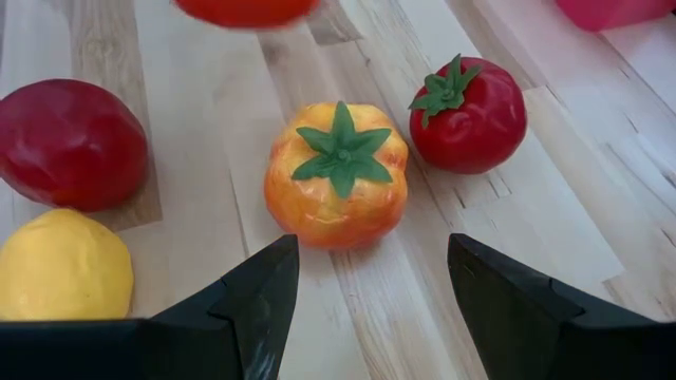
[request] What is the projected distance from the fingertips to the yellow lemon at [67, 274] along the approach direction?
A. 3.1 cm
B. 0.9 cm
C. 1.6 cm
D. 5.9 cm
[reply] A
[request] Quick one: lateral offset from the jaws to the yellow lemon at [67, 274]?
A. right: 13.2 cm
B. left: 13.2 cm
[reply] B
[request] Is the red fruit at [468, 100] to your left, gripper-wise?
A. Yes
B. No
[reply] B
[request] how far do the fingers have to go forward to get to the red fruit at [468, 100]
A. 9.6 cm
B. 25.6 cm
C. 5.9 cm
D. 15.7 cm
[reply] A
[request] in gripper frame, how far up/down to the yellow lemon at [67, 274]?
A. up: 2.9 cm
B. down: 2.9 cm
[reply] B
